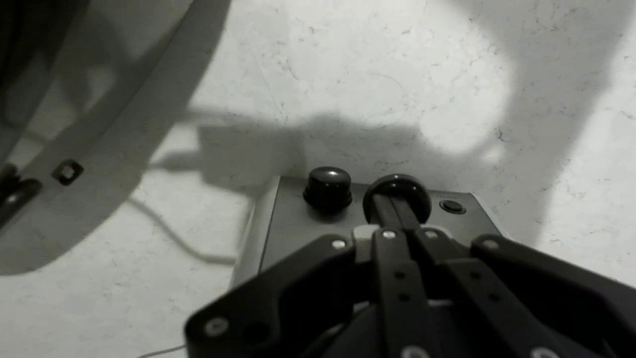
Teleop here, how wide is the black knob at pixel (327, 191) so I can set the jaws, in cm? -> The black knob at pixel (327, 191) measures 2.8 cm across.
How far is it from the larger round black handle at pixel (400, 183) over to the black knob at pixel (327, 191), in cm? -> A string stretched from the larger round black handle at pixel (400, 183) to the black knob at pixel (327, 191) would measure 4.9 cm.
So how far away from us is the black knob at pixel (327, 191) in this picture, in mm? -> Along the camera's viewing axis, the black knob at pixel (327, 191) is 206 mm out.
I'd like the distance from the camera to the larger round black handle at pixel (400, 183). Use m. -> The estimated depth of the larger round black handle at pixel (400, 183) from the camera is 0.170 m.
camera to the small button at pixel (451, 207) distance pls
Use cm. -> The depth of the small button at pixel (451, 207) is 22.3 cm.
